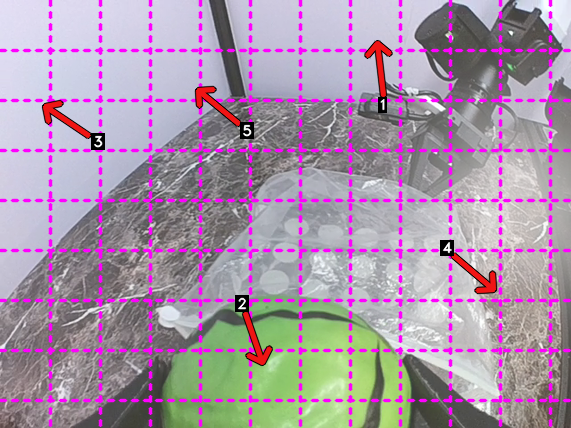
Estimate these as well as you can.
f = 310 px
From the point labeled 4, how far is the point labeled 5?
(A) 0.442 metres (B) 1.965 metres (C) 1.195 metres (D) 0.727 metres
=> D
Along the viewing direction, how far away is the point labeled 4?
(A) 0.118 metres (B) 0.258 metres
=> B
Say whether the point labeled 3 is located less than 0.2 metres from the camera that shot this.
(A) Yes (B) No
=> B
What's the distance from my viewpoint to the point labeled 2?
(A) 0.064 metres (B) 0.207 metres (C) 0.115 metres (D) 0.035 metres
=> A
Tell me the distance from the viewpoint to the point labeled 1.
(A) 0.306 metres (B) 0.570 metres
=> B
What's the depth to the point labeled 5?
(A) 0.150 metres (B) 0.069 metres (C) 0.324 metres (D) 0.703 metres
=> D
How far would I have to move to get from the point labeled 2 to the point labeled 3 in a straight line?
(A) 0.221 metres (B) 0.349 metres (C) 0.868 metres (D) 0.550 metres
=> D
